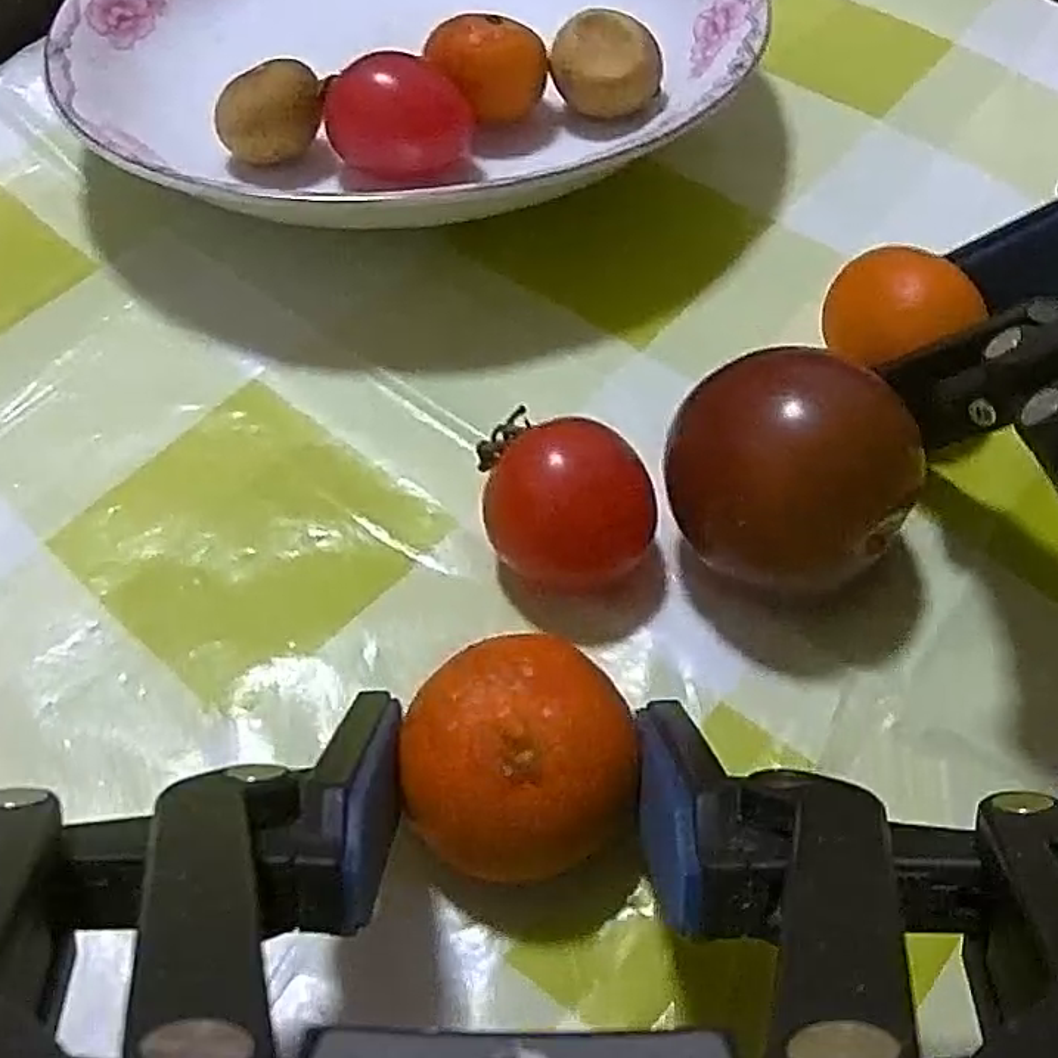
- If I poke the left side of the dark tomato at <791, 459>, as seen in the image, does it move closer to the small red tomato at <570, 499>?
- no
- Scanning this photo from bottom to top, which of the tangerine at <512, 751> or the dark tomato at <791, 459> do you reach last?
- the dark tomato
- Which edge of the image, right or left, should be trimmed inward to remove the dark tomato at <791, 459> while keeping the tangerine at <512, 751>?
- right
